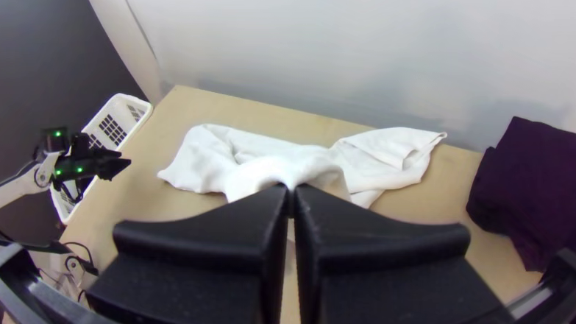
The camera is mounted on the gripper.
> I need to know: is the point at <120, 213> over 29 cm from the camera? (yes/no)
Yes.
> Tell me the distance from the viewpoint to the point at <368, 123>. Reply in plain English.
Roughly 72.3 cm from the viewpoint.
> Distance of the point at <315, 68> from the lens? Reply in plain English.
Approximately 65.4 cm.
